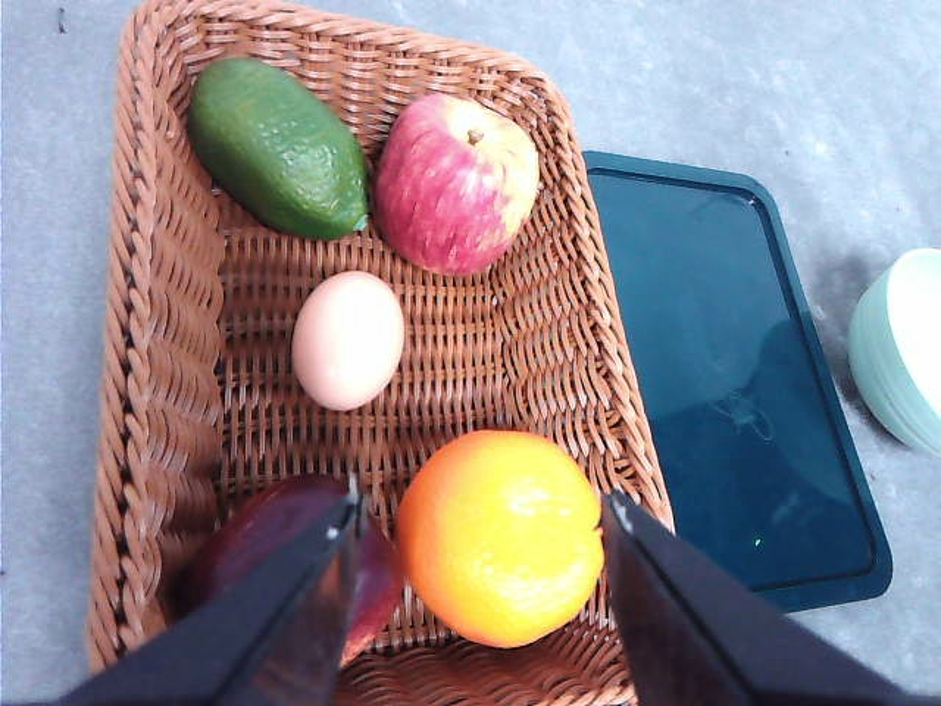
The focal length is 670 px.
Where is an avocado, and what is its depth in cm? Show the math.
Pixel: (277, 144)
Edges: (238, 202), (322, 102)
Apparent size = √((322 - 238)² + (202 - 102)²) = 131 px
Actual size ≈ 5.5 cm
Distance = focal length × actual size / apparent size = 670 × 5.5 / 131 = 28.1 cm
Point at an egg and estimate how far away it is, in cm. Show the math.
Pixel: (349, 339)
Edges: (325, 408), (370, 274)
Apparent size = √((370 - 325)² + (408 - 274)²) = 141 px
Actual size ≈ 5.8 cm
Distance = focal length × actual size / apparent size = 670 × 5.8 / 141 = 27.6 cm
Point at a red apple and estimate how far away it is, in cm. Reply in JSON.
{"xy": [453, 183], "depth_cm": 27.0}
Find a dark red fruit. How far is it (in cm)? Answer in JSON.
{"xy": [262, 530], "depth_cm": 20.3}
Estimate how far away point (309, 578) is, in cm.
9.4
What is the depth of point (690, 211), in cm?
43.1
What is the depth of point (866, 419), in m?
0.425
